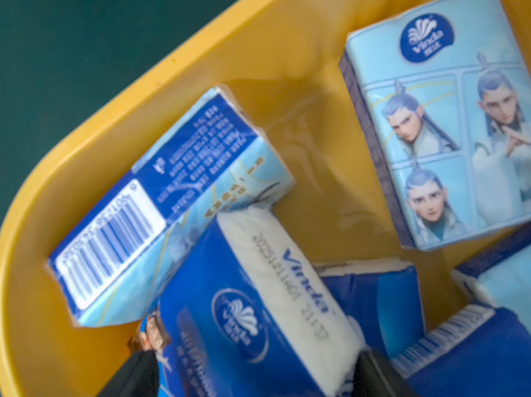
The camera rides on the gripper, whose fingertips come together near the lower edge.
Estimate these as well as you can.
**Question:** Give the up/down error between the gripper's forward axis and the dark blue tissue packet near x=240, y=347, measured in the wrist camera view.
**Answer:** Up by 0.011 metres.

**Question:** Please estimate how far the yellow-orange plastic tub near x=19, y=331 lies ahead of the gripper tips along its pointing axis.
**Answer:** 0.007 metres.

**Question:** Before grasping the yellow-orange plastic tub near x=19, y=331, should you move the gripper right?
(A) No (B) Yes
**Answer:** (A) No

**Question:** depth of the dark blue tissue packet near x=240, y=347
(A) 0.091 metres (B) 0.192 metres
**Answer:** (A) 0.091 metres

